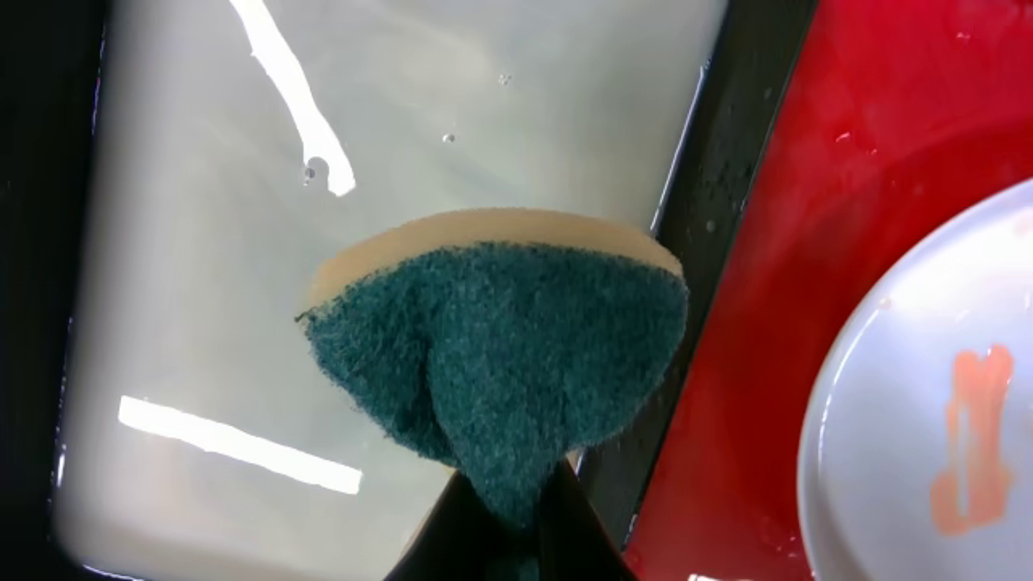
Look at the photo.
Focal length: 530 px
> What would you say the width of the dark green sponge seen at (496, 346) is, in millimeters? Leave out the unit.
40
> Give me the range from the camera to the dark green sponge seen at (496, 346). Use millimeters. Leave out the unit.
74
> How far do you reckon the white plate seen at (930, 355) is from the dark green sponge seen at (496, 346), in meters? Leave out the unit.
0.170
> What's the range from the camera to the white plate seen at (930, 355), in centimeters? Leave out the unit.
17.1
